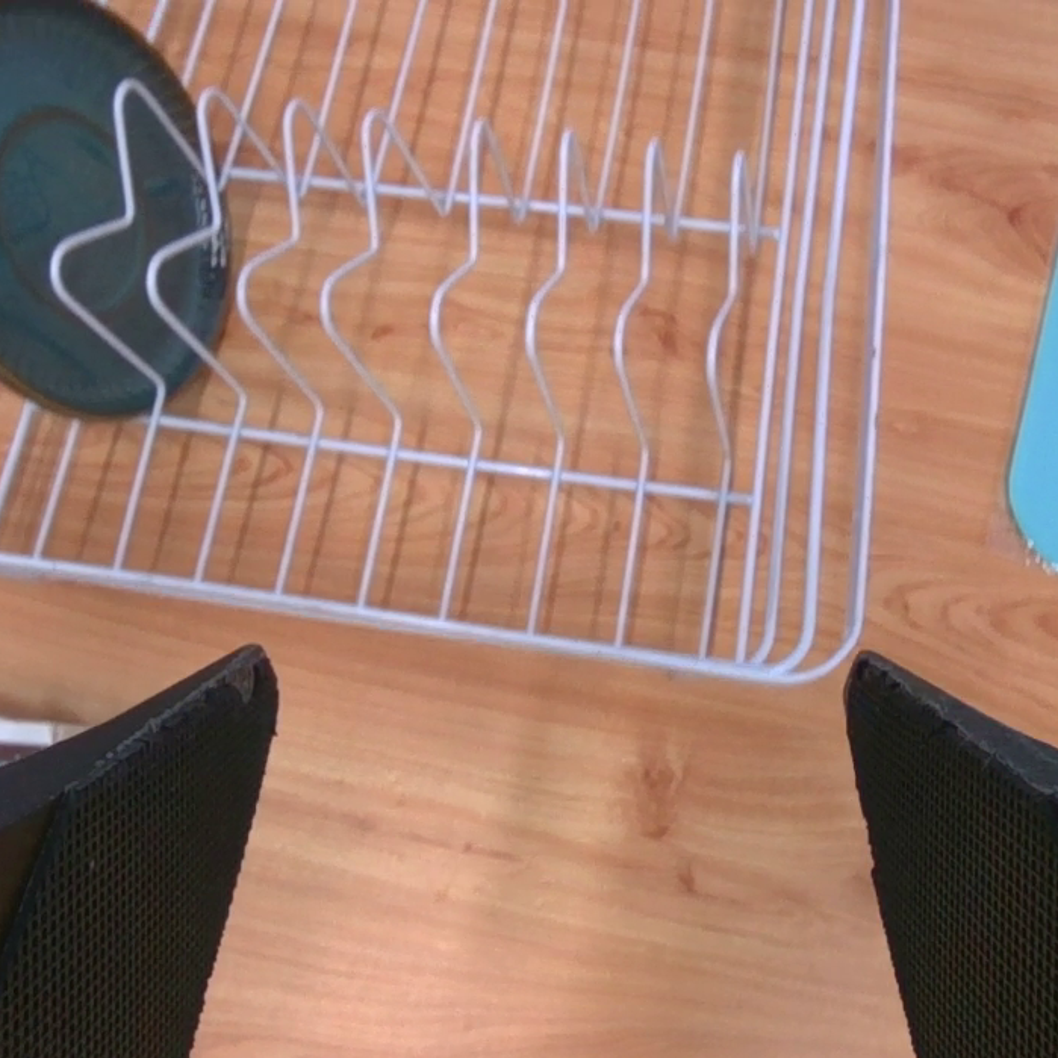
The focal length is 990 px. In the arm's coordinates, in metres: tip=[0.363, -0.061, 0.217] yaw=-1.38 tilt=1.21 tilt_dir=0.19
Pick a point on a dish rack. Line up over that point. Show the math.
Dish rack: pixel (822, 341)
Spot straight below the gripper: (564, 799)
Gap right in the picture: about 0.102 m
Gap up in the picture: about 0.178 m
Picture right, in the arm's axes = (cos(yaw), sin(yaw)) = (cos(-1.38), sin(-1.38)) = (0.190, -0.982)
Picture up, in the arm's axes = (-sin(yaw), cos(yaw)) = (0.982, 0.190)
Move = gap right * picture right + gap up * picture up = 0.102 * (0.190, -0.982) + 0.178 * (0.982, 0.190) = (0.194, -0.066) m
Target = tip + move = (0.363, -0.061) + (0.194, -0.066) = (0.557, -0.127) m
Length of the move = sqrt(0.194^2 + (-0.066)^2) = 0.205 m
Lined up already (within 0.02 m)? 0.205 >= 0.02, so no
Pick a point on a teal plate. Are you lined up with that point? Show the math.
Teal plate: pixel (14, 182)
Spot straight below the gripper: (564, 799)
Gap right in the picture: about -0.180 m
Gap up in the picture: about 0.185 m
Picture right, in the arm's axes = (cos(yaw), sin(yaw)) = (cos(-1.38), sin(-1.38)) = (0.190, -0.982)
Picture up, in the arm's axes = (-sin(yaw), cos(yaw)) = (0.982, 0.190)
Move = gap right * picture right + gap up * picture up = -0.180 * (0.190, -0.982) + 0.185 * (0.982, 0.190) = (0.147, 0.212) m
Target = tip + move = (0.363, -0.061) + (0.147, 0.212) = (0.510, 0.151) m
Length of the move = sqrt(0.147^2 + 0.212^2) = 0.258 m
Lined up (within 0.02 m)? 0.258 >= 0.02, so no
